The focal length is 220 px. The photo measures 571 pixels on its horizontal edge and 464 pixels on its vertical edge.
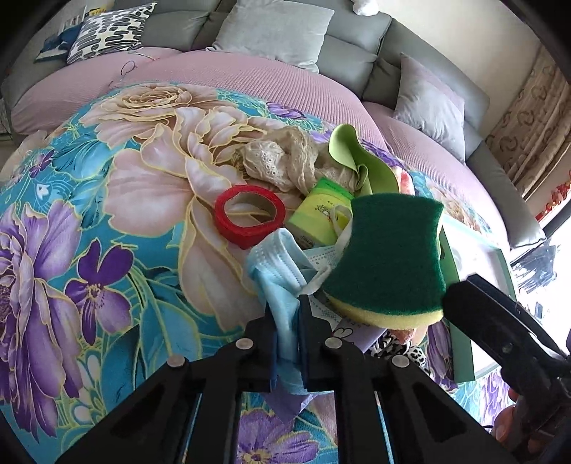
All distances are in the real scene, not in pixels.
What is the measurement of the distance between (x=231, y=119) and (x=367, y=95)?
2.705 feet

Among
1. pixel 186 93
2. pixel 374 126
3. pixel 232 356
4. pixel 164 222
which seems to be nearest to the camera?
pixel 232 356

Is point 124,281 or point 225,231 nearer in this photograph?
point 124,281

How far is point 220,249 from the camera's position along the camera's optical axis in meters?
0.162

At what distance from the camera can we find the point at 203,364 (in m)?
0.069

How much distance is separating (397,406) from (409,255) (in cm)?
8.8

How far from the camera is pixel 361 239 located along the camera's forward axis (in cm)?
13.5

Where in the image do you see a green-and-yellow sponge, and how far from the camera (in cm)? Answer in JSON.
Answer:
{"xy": [389, 264], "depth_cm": 11.5}

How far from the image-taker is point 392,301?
0.102 m

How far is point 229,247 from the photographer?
0.544 feet

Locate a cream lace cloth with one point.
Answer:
(282, 161)

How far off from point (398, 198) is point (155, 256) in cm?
18.7

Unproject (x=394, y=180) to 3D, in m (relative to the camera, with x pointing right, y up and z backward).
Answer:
(0.106, 0.063, -0.186)

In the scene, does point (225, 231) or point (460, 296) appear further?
point (225, 231)

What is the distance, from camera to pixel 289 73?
0.471 meters

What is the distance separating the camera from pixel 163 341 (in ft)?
0.369

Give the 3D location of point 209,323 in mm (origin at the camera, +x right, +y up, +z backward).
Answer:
(-49, -50, -131)

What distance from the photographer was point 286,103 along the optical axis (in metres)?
0.357

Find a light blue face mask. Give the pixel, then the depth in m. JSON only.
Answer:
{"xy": [277, 271], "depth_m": 0.107}

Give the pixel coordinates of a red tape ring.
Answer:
[250,216]

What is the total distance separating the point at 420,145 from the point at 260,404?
0.717 m
